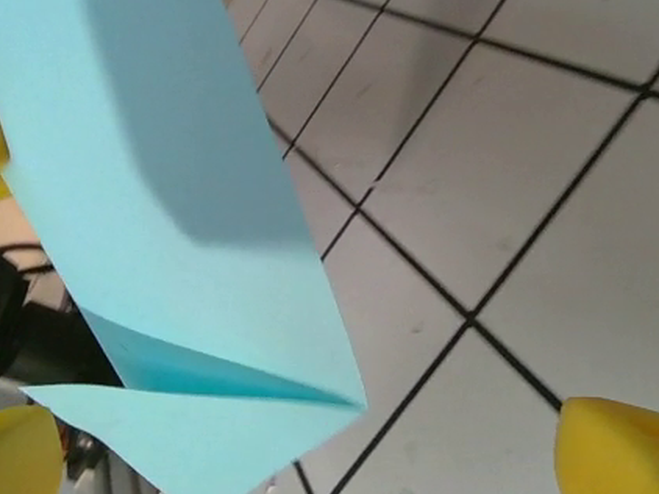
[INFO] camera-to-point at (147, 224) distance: 0.112 metres
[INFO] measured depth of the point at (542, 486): 0.191 metres
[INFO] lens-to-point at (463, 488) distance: 0.211 metres
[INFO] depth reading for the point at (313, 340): 0.113 metres
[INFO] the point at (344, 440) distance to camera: 0.260 metres
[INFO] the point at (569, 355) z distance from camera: 0.201 metres
